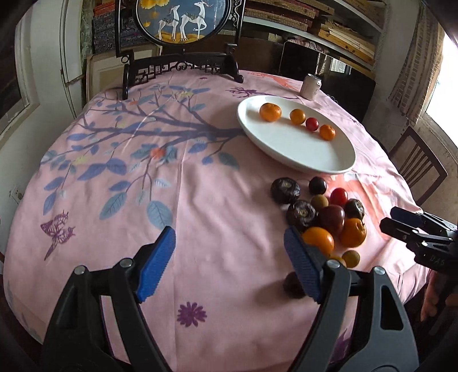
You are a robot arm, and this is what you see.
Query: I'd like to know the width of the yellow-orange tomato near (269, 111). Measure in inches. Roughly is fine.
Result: 2 in.
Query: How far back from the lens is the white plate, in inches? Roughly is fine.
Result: 12 in.
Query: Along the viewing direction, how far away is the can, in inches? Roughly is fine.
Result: 20 in.
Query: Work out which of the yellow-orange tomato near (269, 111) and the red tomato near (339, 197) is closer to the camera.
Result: The red tomato.
